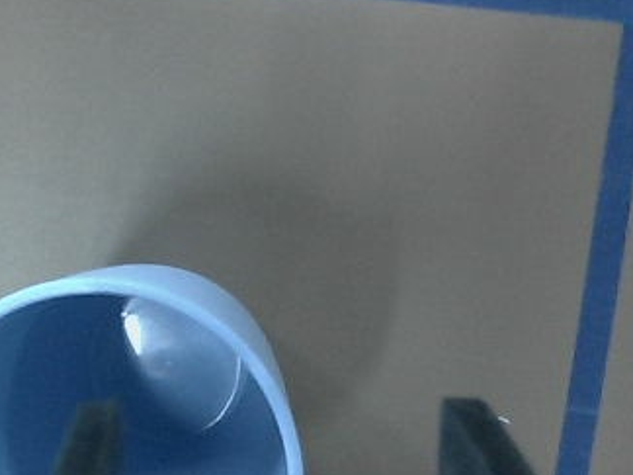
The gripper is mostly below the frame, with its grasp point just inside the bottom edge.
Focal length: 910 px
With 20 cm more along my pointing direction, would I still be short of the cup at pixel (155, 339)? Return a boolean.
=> false
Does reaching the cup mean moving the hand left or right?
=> To bring the tool in line with the cup, nudge it left.
